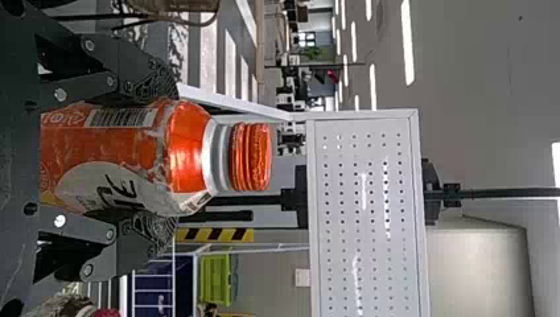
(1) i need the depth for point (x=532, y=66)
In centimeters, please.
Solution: About 187.7 cm.
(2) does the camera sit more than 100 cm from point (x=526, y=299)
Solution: Yes.
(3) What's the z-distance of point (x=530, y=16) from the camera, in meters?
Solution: About 1.904 m.
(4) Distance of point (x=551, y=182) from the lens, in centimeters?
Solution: About 174.2 cm.
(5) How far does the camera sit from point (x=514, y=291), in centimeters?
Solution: About 190.5 cm.
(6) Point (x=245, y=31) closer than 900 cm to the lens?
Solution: Yes.
